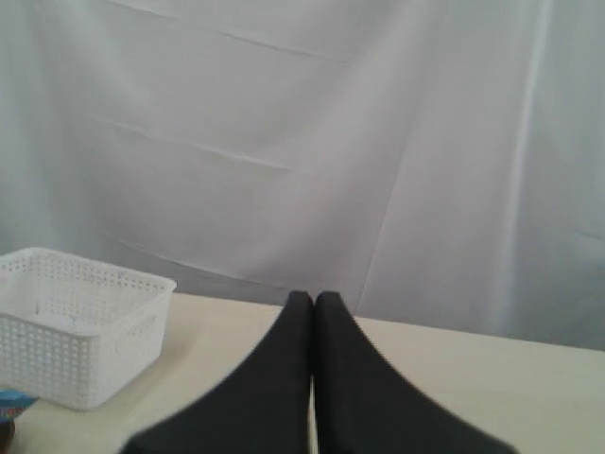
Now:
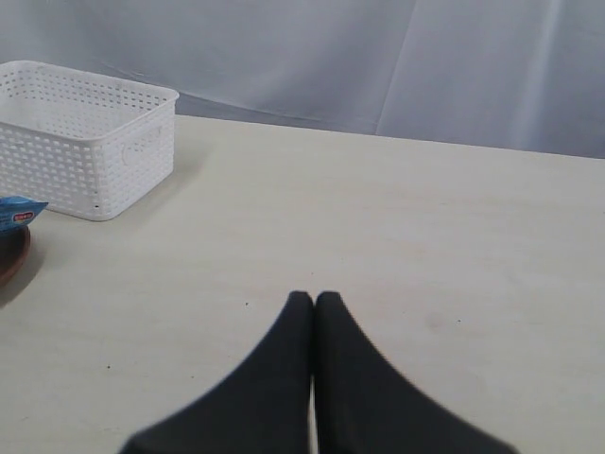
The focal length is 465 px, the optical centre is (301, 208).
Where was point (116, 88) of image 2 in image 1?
[119, 276]
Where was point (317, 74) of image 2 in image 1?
[303, 252]
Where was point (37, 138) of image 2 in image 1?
[39, 330]
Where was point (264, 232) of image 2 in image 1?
hidden
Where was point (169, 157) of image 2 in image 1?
[158, 342]
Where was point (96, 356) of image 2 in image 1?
out of view
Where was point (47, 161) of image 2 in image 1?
[44, 351]
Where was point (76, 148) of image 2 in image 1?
[74, 341]
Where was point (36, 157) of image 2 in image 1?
[34, 347]
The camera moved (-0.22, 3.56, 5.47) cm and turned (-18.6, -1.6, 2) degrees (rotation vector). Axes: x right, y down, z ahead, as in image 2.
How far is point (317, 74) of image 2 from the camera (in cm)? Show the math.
Match in image 1: (303, 252)
Lens distortion: small
With the camera's turn undone = (303, 252) rotated by (18.6, 1.6, -2) degrees = (315, 99)
Disparity in y = 99 - 74 = 25 px
Pixels from centre = 99 - 208 = -109 px
Depth = (focal length × move down - pixels from centre × move ahead) / disparity = (465 × 3.56 - (-109) × 5.47) / 25 = (1655.4 - (-596.23)) / 25 = 2251.63 / 25 = 90.1 cm
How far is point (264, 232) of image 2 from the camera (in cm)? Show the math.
Match in image 1: hidden, so can't triangulate
Estimated depth ≈ 45.5 cm
